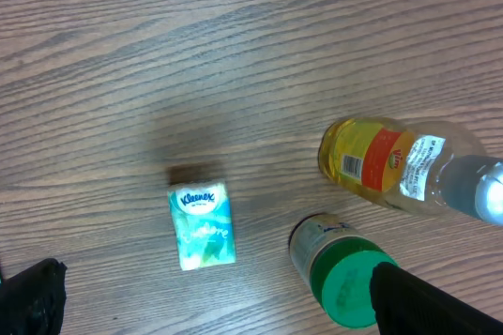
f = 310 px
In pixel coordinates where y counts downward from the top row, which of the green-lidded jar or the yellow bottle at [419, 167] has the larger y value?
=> the green-lidded jar
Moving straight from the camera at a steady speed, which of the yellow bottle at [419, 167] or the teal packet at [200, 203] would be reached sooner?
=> the yellow bottle
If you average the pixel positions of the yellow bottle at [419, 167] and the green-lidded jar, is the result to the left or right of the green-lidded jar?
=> right
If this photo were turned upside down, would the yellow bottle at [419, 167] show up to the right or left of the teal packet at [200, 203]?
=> left
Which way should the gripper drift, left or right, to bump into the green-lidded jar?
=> right
